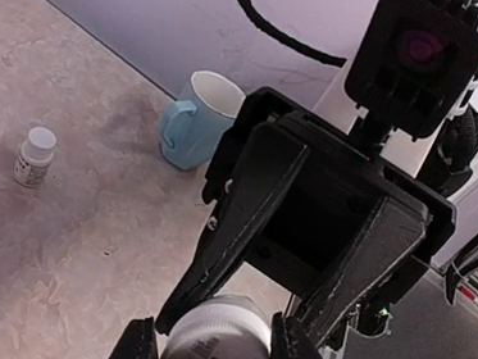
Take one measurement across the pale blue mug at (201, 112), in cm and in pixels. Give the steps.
True size ≈ 12.6 cm
Endpoints: (170, 162), (223, 77)
Size in the image = √((223 − 170)² + (162 − 77)²) = 100 px
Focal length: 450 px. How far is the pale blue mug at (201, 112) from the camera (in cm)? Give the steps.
Depth = focal length × true size ÷ size in the image = 450 × 12.6 ÷ 100 = 56.7 cm
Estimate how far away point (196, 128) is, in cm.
52.7
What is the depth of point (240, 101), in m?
0.56
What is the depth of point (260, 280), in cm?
50.4
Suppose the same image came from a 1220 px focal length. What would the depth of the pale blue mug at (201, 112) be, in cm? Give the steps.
Depth = focal length × true size ÷ size in the image = 1220 × 12.6 ÷ 100 = 153.7 cm
